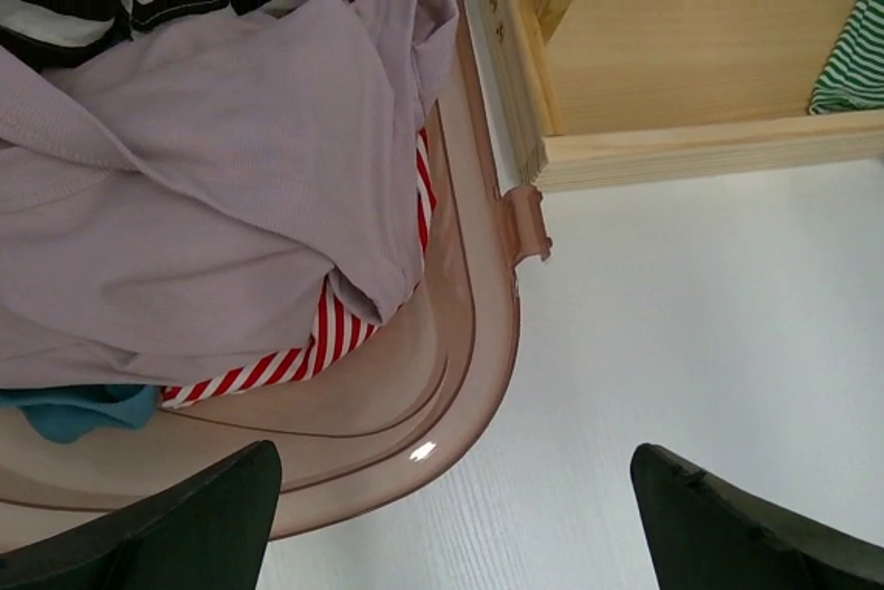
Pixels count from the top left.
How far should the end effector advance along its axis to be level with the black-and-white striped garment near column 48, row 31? It's 212 mm.
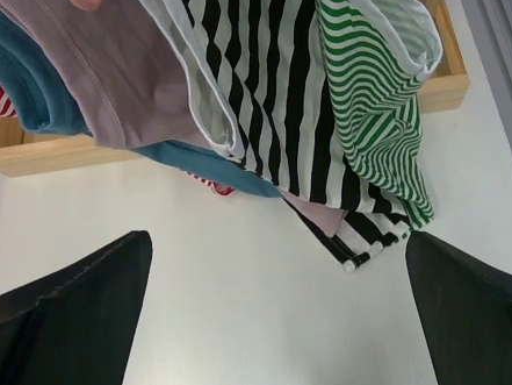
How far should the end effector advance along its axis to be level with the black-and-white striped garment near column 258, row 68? It's 203 mm.
